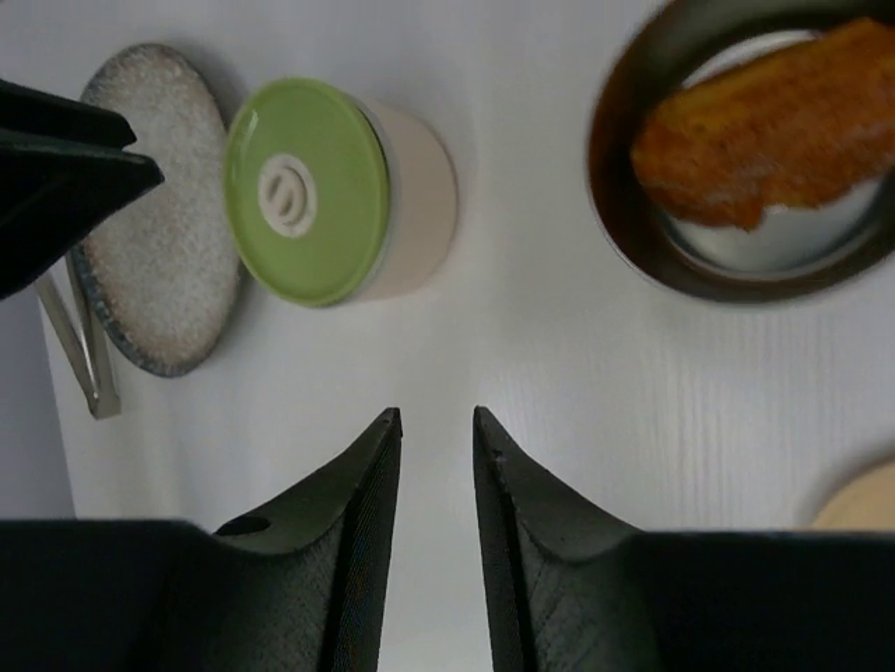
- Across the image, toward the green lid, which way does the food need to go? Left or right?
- Left
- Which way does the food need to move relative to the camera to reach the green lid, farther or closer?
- Farther
